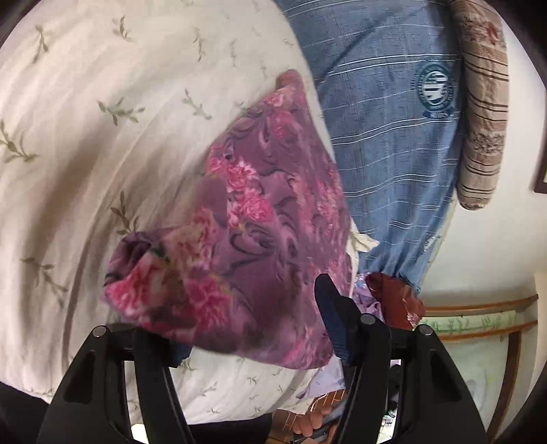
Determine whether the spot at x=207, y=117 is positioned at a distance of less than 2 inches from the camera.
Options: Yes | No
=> No
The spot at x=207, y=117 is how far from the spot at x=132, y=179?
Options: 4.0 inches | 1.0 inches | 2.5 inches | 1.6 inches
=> 2.5 inches
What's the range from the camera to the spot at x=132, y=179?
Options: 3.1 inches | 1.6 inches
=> 3.1 inches
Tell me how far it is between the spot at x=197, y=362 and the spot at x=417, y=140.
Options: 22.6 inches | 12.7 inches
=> 22.6 inches
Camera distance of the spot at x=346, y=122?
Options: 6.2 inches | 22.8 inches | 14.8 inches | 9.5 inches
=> 14.8 inches
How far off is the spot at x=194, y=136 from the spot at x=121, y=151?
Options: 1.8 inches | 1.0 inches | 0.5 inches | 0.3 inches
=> 1.8 inches
